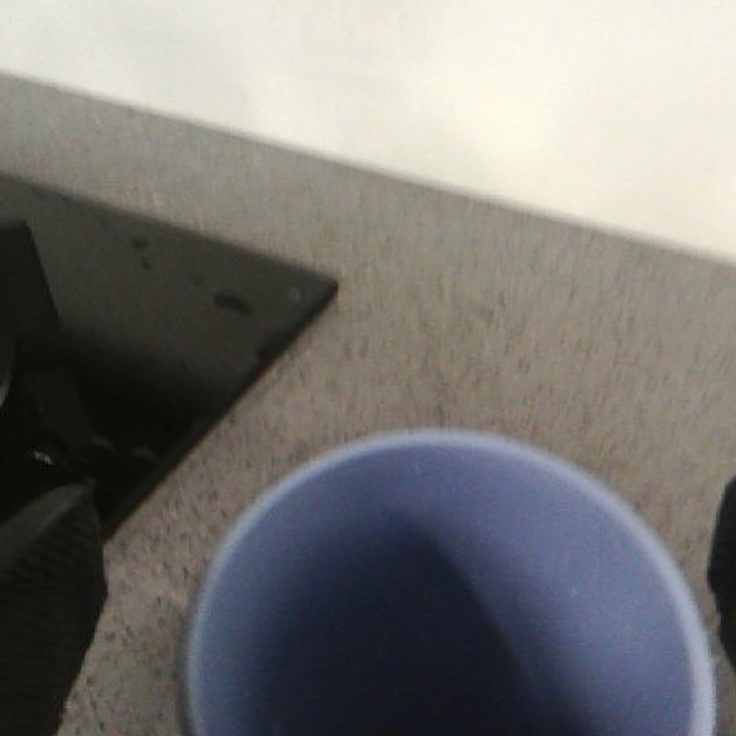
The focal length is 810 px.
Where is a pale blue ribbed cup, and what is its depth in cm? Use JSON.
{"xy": [431, 582], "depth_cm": 17.5}
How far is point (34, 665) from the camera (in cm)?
9.4
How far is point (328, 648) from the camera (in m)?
0.17
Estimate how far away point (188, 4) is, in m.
0.46
